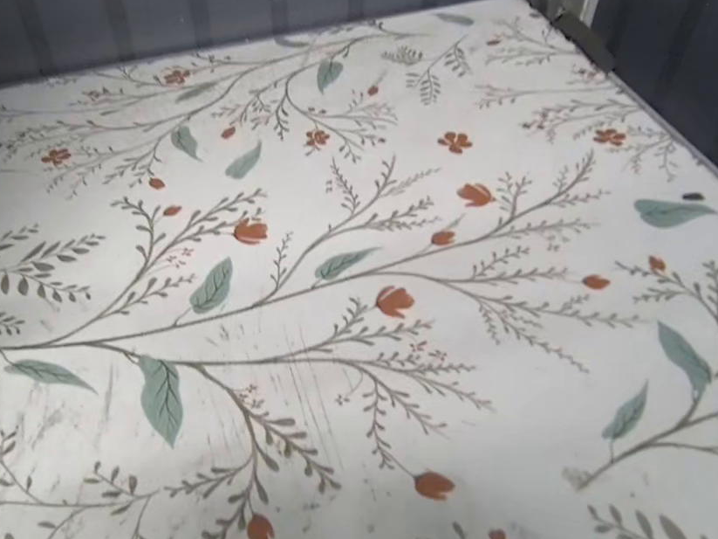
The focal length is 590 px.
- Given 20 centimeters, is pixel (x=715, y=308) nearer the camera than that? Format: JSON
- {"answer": false}
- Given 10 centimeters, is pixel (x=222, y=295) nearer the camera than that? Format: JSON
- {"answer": false}
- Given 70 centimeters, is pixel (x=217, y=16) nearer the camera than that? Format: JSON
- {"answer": true}
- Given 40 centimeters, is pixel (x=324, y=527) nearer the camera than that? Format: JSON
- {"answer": true}
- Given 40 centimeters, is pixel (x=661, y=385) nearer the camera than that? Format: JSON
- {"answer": true}
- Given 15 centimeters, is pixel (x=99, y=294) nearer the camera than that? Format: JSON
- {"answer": false}
